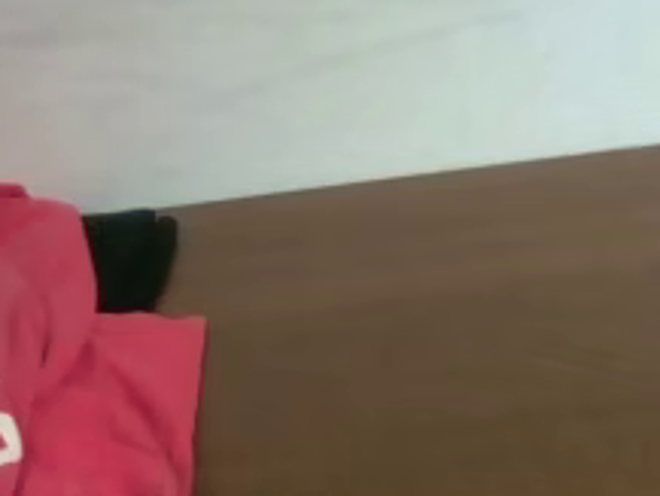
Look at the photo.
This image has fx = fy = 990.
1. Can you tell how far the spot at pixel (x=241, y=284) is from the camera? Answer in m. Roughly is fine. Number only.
0.52
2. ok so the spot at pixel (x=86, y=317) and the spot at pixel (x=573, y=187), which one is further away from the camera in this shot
spot at pixel (x=573, y=187)
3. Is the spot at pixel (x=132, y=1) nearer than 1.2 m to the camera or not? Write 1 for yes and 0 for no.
1
